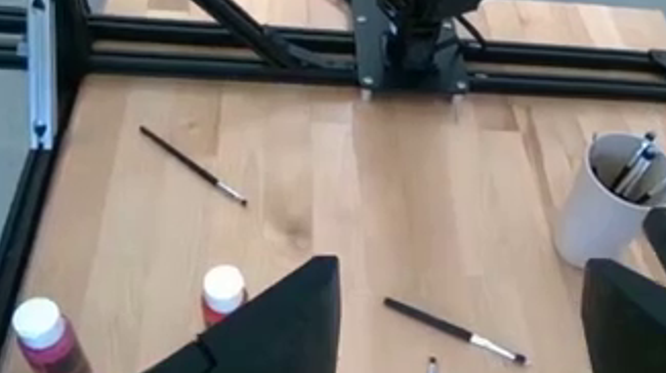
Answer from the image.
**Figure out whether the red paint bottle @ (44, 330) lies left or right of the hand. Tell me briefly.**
It's left for the red paint bottle @ (44, 330).

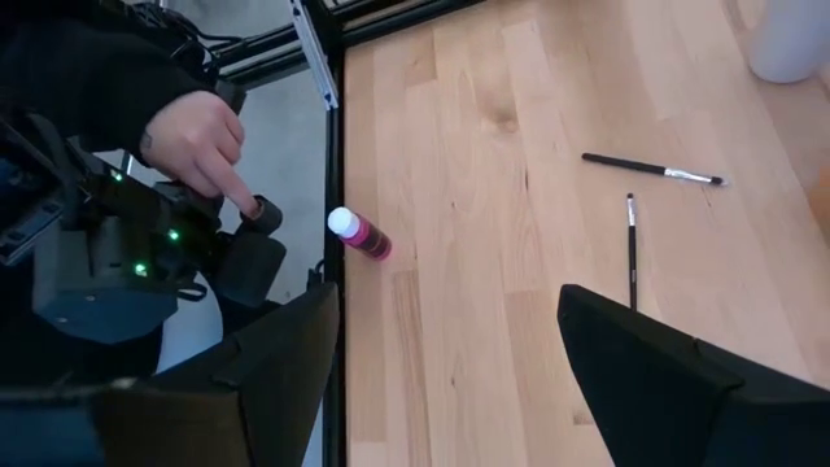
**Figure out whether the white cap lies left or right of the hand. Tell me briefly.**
It's left for the white cap.

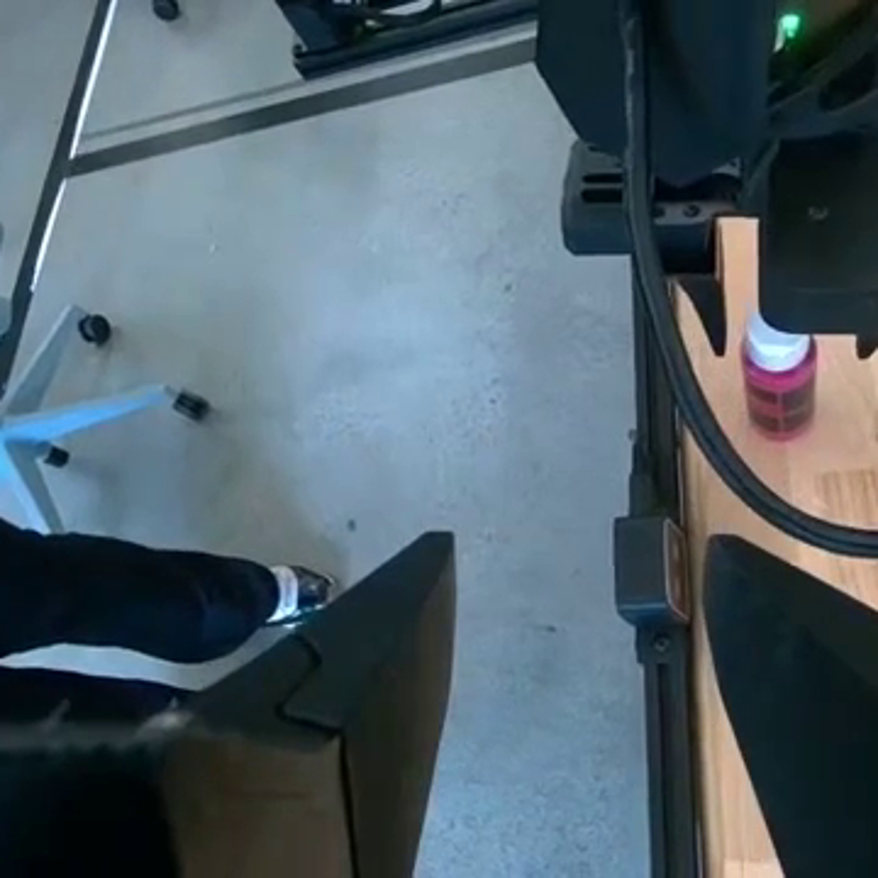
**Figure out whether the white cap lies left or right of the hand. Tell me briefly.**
It's right for the white cap.

